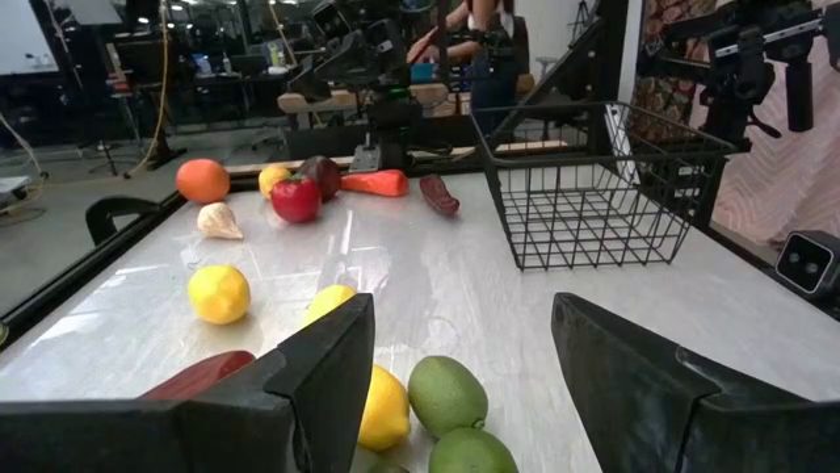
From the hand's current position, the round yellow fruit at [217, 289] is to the left.
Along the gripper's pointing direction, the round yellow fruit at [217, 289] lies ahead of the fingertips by 0.236 metres.
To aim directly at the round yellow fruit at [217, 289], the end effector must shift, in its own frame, down.
